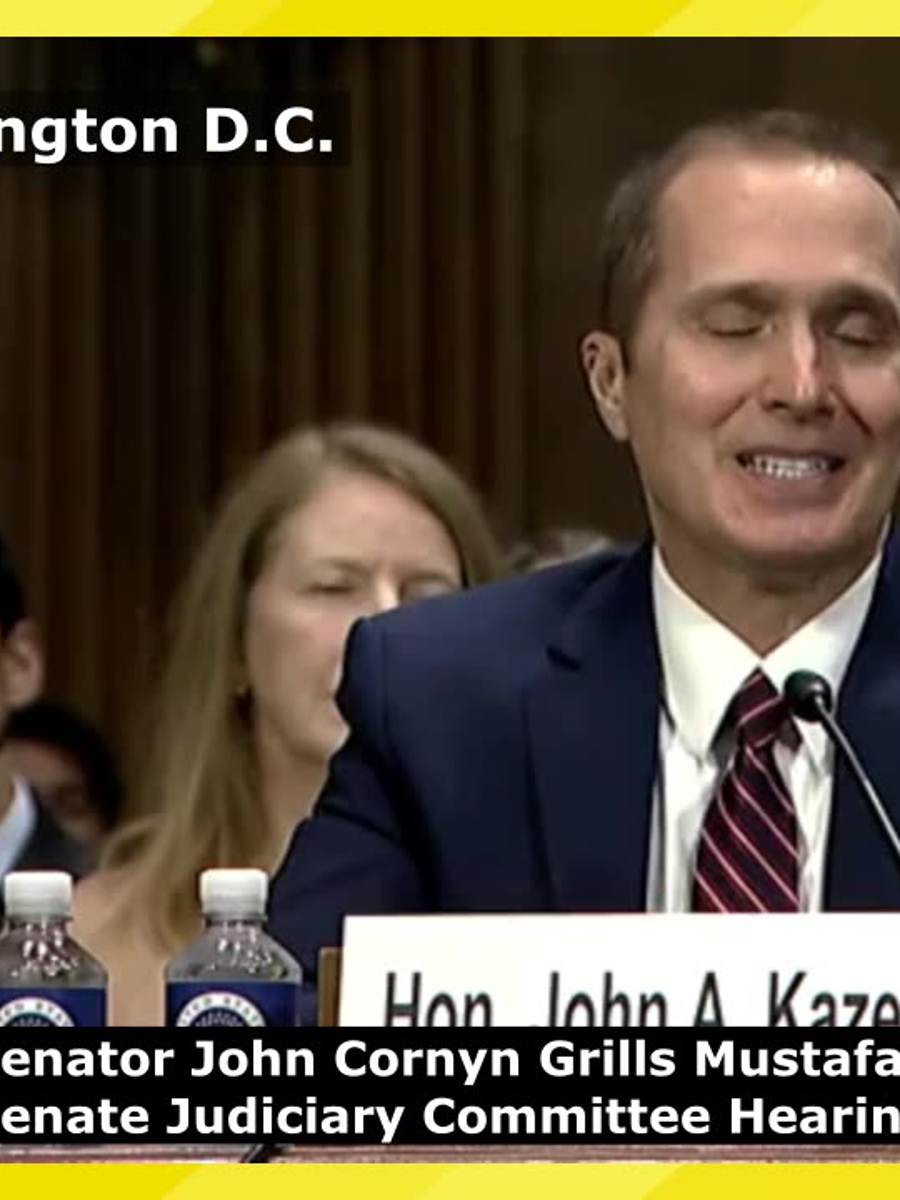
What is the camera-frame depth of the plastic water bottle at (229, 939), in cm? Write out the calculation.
Edge pixels: (236, 869), (236, 1027)
True span across the line of sight ≈ 14.2 cm
Span in the image = 1027 − 869 = 158 px
Focal length ≈ 6720 px
Distance from the camera = focal length × true span ÷ span in the image = 6720 × 14.2 ÷ 158 = 603.9 cm
